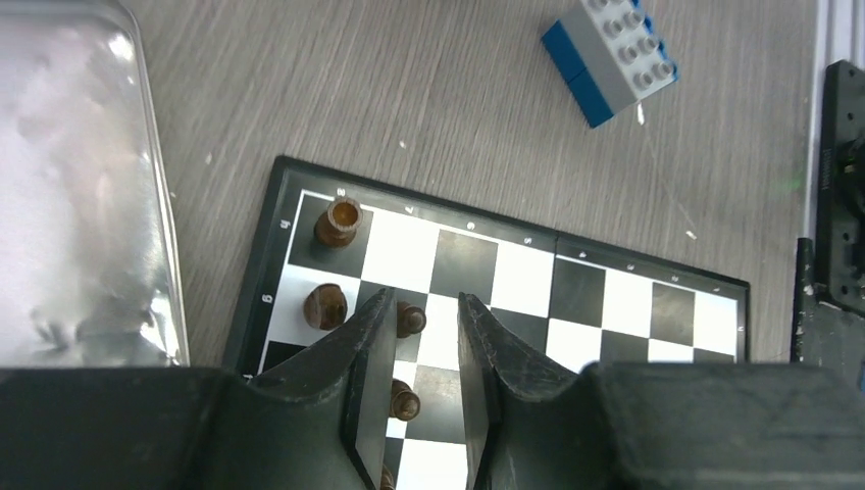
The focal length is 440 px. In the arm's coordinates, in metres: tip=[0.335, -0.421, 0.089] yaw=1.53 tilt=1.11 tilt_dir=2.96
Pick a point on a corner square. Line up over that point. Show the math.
Corner square: pixel (306, 252)
Going straight down, the gripper lands at: (386, 313)
Offset right in the picture ~ -0.039 m
Offset up in the picture ~ 0.023 m
Picture right, in the arm's axes = (cos(yaw), sin(yaw)) = (cos(1.53), sin(1.53)) = (0.041, 0.999)
Picture up, in the arm's axes = (-sin(yaw), cos(yaw)) = (-0.999, 0.041)
Move = offset right * picture right + offset up * picture up = -0.039 * (0.041, 0.999) + 0.023 * (-0.999, 0.041) = (-0.025, -0.038) m
Target = tip + move = (0.335, -0.421) + (-0.025, -0.038) = (0.310, -0.459) m
Distance to move = sqrt((-0.025)**2 + (-0.038)**2) = 0.045 m
Lined up before the move (within 0.02 m)? 0.045 >= 0.02, so no
